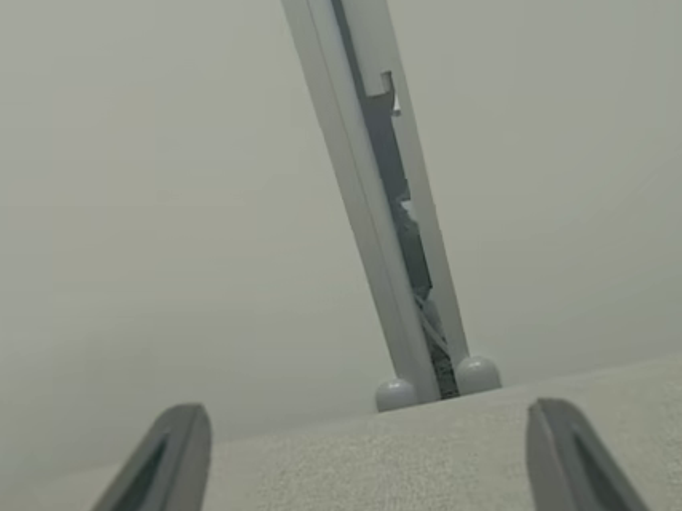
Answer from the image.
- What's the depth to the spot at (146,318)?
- 69 centimeters
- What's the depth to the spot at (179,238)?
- 67 centimeters
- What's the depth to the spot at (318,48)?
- 61 centimeters
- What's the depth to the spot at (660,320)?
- 67 centimeters
